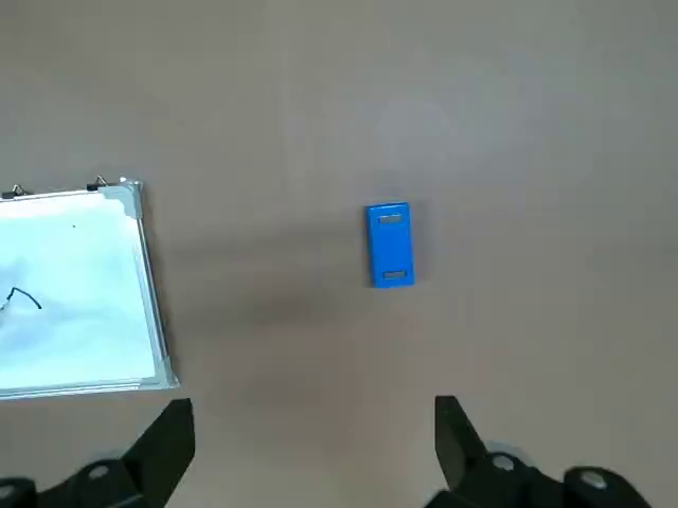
Prompt: Report the depth difference of the spot at pixel (32, 382) with respect to the spot at pixel (456, 491). I need it in millimetres.
Response: Depth difference is 523 millimeters.

Prompt: What's the range from the camera to the spot at pixel (150, 121) in millimetres?
Response: Looks like 533 millimeters.

Prompt: Straight-line distance, the spot at pixel (456, 491) to the spot at pixel (434, 58) in millimetres?
Response: I'd say 518 millimeters.

Prompt: How far do you reckon the spot at pixel (643, 438) is from the spot at pixel (54, 126) in millimetres?
Response: It comes to 928 millimeters.

Prompt: What distance is the spot at pixel (54, 126) from the camera at in millimetres?
Response: It's about 540 millimeters away.

Prompt: Compute the depth of the spot at pixel (434, 58) in camera coordinates. I need it in millimetres.
Response: That's 504 millimeters.

Prompt: how far away is the spot at pixel (643, 438) from the camera in this shot
I need it in millimetres.
Response: I'd estimate 589 millimeters.

